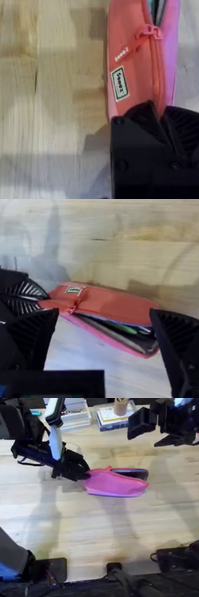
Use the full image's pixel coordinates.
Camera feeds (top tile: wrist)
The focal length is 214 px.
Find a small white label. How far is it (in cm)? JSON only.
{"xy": [120, 83], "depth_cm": 20.8}
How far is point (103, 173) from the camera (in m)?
0.241
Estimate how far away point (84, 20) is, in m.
0.316
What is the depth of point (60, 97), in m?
0.265
